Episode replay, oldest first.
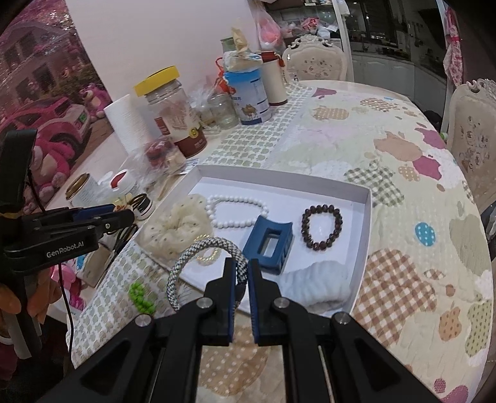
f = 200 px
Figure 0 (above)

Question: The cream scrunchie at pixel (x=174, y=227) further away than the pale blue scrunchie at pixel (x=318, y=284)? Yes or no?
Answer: yes

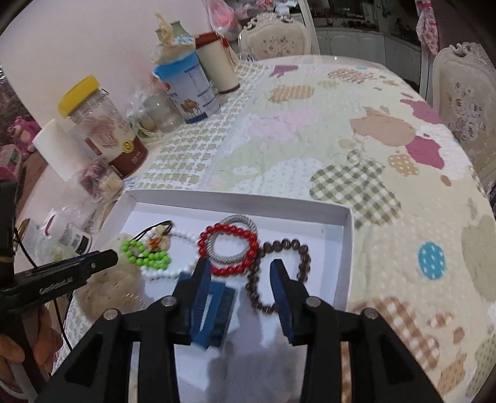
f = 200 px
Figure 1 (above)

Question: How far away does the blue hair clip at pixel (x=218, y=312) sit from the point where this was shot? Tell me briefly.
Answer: 0.144 m or so.

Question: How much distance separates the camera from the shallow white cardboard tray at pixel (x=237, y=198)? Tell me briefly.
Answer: Around 0.216 m.

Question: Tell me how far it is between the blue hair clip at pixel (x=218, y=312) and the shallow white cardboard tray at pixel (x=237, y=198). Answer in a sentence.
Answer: They're about 0.120 m apart.

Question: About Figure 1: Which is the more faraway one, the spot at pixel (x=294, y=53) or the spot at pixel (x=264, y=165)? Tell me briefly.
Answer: Farther: the spot at pixel (x=294, y=53)

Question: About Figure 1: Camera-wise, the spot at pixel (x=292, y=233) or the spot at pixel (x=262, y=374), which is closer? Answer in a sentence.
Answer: The spot at pixel (x=262, y=374) is in front.

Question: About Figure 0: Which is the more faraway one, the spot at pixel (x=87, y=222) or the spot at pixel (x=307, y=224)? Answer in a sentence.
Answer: The more distant is the spot at pixel (x=307, y=224).

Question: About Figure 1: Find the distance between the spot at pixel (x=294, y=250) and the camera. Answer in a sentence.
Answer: The camera is 0.186 m from the spot at pixel (x=294, y=250).

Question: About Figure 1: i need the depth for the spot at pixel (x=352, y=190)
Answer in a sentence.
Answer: It's about 0.208 m away.

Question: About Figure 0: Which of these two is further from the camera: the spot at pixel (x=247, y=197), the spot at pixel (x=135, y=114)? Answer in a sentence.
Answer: It's the spot at pixel (x=135, y=114).

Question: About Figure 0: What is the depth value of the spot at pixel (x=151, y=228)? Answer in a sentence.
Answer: Its depth is about 0.299 m.

